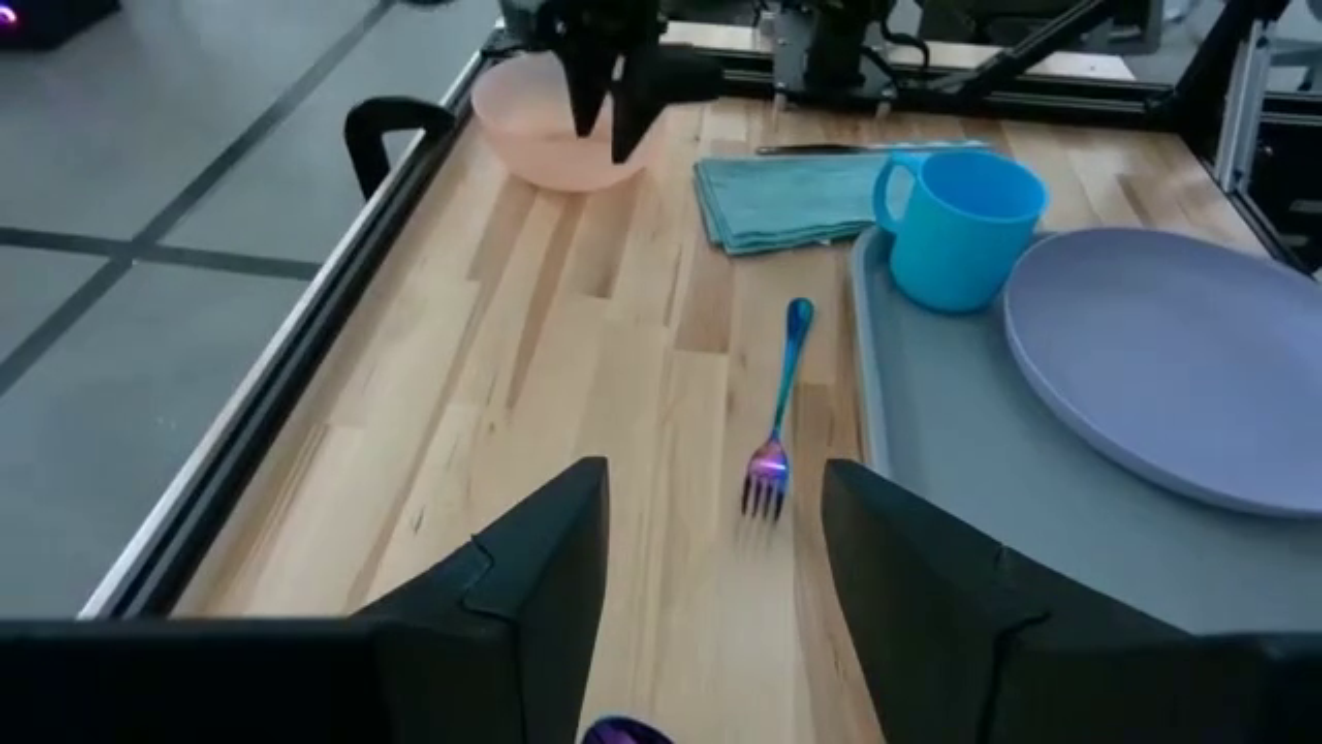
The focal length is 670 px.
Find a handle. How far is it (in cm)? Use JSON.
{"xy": [800, 306], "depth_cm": 50.0}
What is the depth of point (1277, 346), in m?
0.487
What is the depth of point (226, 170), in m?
2.100
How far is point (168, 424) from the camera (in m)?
1.425
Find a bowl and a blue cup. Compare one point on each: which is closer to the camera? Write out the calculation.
Bowl: at (558, 162), depth ≈ 57.4 cm
Blue cup: at (957, 215), depth ≈ 43.2 cm
Depths: 43.2 < 57.4
Closer to the camera: blue cup
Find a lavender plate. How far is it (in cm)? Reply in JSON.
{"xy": [1163, 327], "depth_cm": 49.7}
